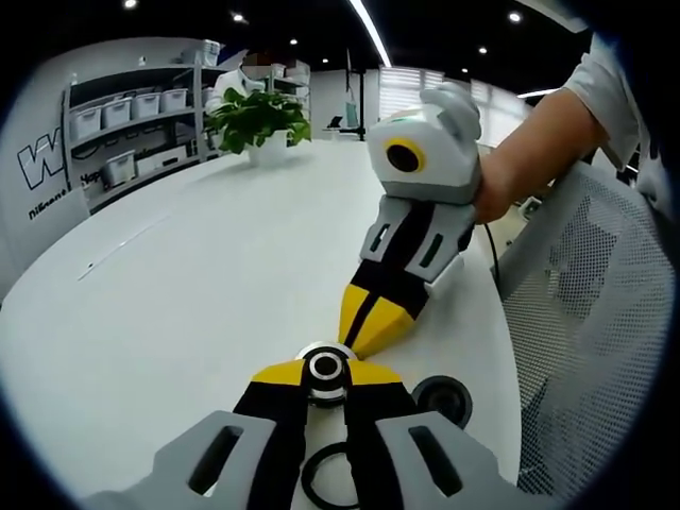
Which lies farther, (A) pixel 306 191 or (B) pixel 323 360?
(A) pixel 306 191

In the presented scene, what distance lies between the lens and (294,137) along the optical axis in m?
0.657

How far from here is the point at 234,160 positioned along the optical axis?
2.910 feet

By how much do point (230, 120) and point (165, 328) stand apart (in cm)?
67.8

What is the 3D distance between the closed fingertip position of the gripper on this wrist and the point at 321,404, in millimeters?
33

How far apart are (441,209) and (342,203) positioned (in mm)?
266

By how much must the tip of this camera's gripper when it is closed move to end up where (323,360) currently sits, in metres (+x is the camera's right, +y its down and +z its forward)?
(-0.010, 0.004, 0.013)

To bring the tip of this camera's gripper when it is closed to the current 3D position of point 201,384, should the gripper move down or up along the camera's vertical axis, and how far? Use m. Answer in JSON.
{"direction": "down", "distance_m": 0.030}

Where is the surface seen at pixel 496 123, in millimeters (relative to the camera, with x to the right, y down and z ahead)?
(3685, -3072, 3401)

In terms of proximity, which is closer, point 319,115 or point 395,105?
point 395,105

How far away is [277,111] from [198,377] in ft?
2.350

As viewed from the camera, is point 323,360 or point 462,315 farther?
point 462,315

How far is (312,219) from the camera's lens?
335mm

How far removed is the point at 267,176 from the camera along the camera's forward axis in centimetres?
57.4

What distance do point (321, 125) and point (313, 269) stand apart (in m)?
5.504

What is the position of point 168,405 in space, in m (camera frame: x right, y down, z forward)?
(-0.116, 0.102, 0.098)

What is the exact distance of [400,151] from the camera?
127 millimetres

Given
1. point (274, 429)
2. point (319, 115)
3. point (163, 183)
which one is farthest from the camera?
point (319, 115)

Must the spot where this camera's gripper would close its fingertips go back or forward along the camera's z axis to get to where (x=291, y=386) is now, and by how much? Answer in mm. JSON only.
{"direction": "back", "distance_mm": 35}

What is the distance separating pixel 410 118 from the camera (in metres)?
0.111

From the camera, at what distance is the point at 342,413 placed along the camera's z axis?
0.114m

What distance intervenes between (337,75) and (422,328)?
5.803 m

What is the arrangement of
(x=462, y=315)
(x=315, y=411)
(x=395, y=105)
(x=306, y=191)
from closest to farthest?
(x=315, y=411) < (x=462, y=315) < (x=306, y=191) < (x=395, y=105)

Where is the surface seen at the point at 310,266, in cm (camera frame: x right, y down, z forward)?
(-2.5, 0.8, 23.8)

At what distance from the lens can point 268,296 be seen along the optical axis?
198 mm

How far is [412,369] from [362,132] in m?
2.126

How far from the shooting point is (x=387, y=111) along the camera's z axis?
428.0 cm
